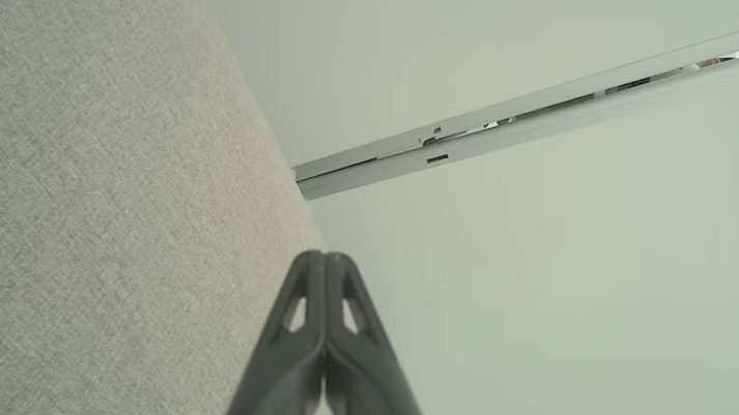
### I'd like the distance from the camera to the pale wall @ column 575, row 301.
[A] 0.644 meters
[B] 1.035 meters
B

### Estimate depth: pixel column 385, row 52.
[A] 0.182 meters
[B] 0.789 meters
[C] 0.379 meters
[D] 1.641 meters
B

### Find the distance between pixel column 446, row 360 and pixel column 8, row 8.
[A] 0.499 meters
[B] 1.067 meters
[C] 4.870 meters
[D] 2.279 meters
B

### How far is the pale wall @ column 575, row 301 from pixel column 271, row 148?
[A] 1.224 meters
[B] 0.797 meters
B

